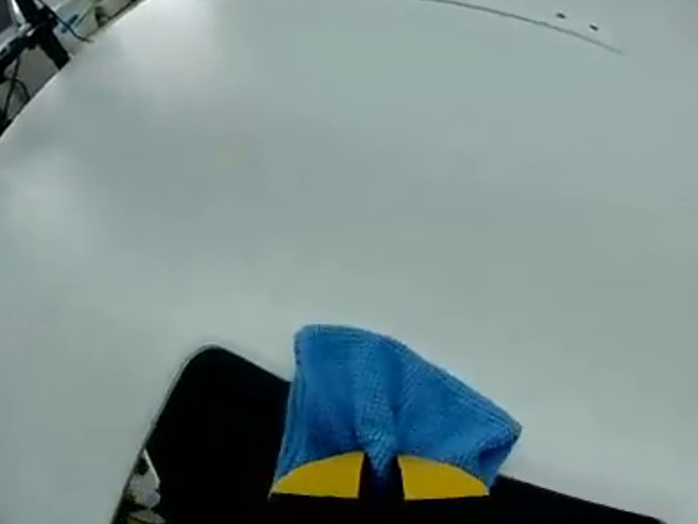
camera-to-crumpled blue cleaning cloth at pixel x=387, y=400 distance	106 millimetres
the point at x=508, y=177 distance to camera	186 millimetres
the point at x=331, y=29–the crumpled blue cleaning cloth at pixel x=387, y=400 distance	315 millimetres
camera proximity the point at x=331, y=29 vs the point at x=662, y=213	the point at x=662, y=213
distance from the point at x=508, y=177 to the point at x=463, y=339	94 millimetres
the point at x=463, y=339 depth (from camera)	148 millimetres
